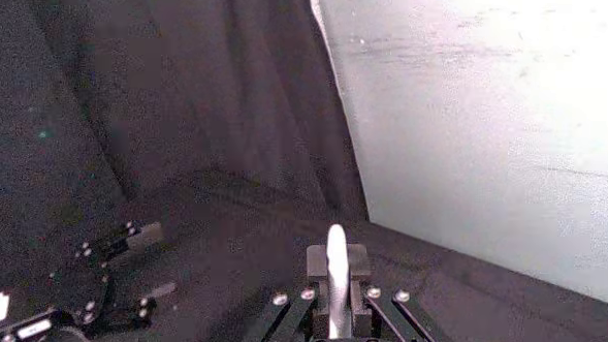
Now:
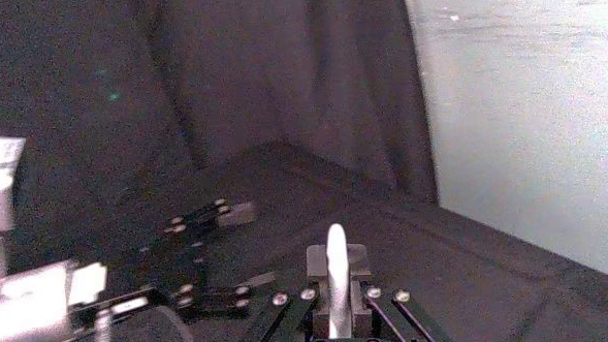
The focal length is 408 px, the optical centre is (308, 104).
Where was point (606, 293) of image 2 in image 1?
[468, 273]
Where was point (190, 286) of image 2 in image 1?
[93, 303]
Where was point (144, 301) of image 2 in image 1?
[49, 323]
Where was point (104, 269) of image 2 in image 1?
[8, 296]
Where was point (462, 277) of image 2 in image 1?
hidden
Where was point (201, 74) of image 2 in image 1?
[125, 106]
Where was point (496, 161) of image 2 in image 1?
[410, 169]
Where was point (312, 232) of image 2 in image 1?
[229, 248]
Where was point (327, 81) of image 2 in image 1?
[252, 105]
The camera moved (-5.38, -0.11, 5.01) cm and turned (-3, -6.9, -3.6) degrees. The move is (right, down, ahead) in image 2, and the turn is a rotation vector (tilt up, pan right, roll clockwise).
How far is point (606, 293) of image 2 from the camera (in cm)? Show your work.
In image 1: (468, 273)
Lens distortion: small
Without the rotation = (468, 273) rotated by (3, 6.9, 3.6) degrees = (513, 268)
Disparity in x = 513 − 606 = -93 px
Pixels from centre = 513 − 308 = 205 px
Depth = (focal length × move right − pixels from centre × move ahead) ÷ disparity = (408 × (-5.38) − 205 × 5.01) ÷ (-93) = (-2195.04 − 1027.05) ÷ (-93) = -3222.09 ÷ (-93) = 34.6 cm
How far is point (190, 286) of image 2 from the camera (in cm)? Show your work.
In image 1: (93, 303)
Lens distortion: small
Without the rotation = (93, 303) rotated by (3, 6.9, 3.6) degrees = (146, 256)
Disparity in x = 146 − 190 = -44 px
Pixels from centre = 146 − 308 = -162 px
Depth = (focal length × move right − pixels from centre × move ahead) ÷ disparity = (408 × (-5.38) − (-162) × 5.01) ÷ (-44) = (-2195.04 − (-811.62)) ÷ (-44) = -1383.42 ÷ (-44) = 31.4 cm
